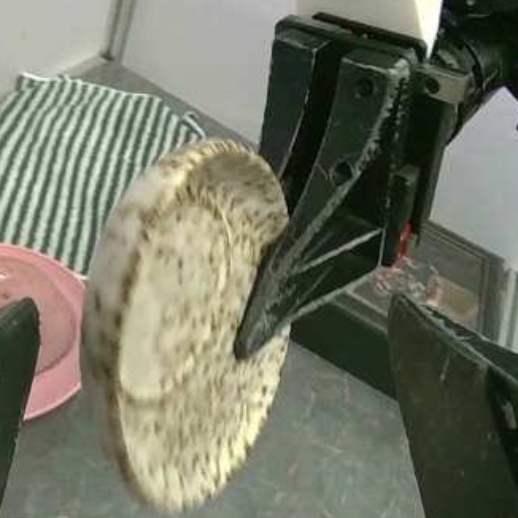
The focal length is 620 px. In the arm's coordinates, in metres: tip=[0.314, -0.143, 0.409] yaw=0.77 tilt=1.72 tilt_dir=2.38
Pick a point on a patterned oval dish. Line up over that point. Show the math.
Patterned oval dish: pixel (180, 412)
Spot straight below the gripper: (154, 452)
Offset right in the picture: about 0.009 m
Offset up in the picture: about 0.019 m
Picture right, in the arm's axes = (cos(yaw), sin(yaw)) = (cos(0.77), sin(0.77)) = (0.718, 0.696)
Picture up, in the arm's axes = (-sin(yaw), cos(yaw)) = (-0.696, 0.718)
Move = offset right * picture right + offset up * picture up = 0.009 * (0.718, 0.696) + 0.019 * (-0.696, 0.718) = (-0.007, 0.020) m
Goal = tip + move = (0.314, -0.143) + (-0.007, 0.020) = (0.307, -0.123) m
Distance to move = sqrt((-0.007)^2 + 0.020^2) = 0.021 m
Lined up already (within 0.02 m)? 0.021 >= 0.02, so no
